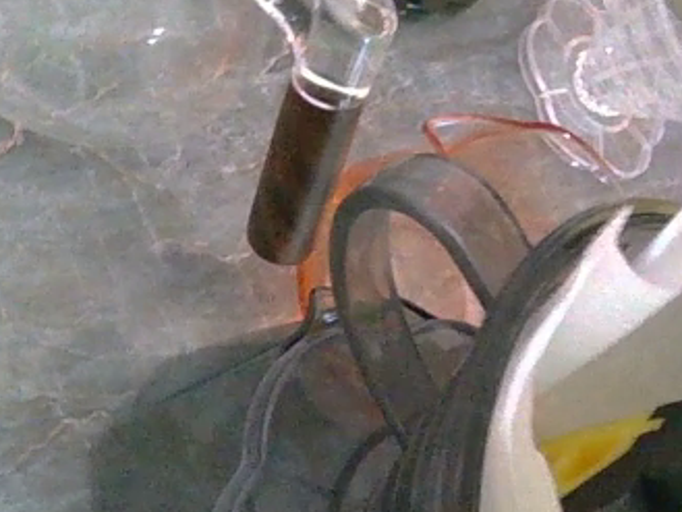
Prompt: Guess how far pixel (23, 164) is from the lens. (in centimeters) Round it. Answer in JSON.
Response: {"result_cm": 25}

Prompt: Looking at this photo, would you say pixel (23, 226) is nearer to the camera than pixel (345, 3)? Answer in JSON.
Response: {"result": false}

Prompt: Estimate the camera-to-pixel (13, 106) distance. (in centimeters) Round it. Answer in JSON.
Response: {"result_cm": 26}

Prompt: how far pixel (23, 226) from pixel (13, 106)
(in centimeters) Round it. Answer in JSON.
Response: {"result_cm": 4}

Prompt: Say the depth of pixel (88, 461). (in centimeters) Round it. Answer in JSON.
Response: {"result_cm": 24}

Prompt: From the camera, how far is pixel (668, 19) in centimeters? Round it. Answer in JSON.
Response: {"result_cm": 31}

